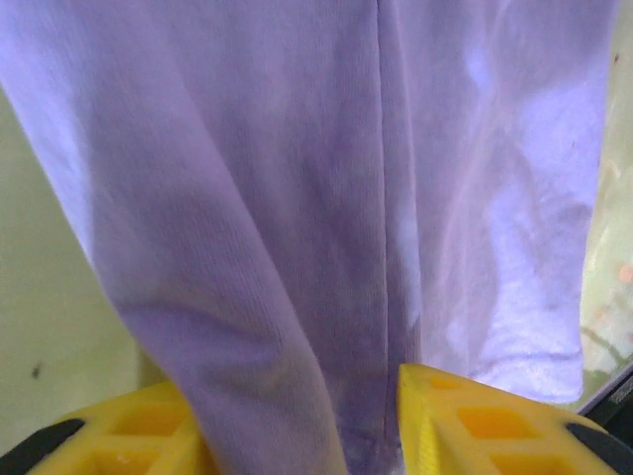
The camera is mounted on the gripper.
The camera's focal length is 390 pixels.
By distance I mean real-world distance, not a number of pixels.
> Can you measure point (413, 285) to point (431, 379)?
25 millimeters.
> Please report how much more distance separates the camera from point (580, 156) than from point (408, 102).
51 millimeters.
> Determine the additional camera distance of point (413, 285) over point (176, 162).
36 millimeters.
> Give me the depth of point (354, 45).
84 millimeters.
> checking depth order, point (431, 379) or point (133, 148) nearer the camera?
Point (133, 148).
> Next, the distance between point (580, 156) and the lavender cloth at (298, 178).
122 millimeters.
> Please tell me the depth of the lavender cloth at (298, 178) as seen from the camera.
85 millimeters.
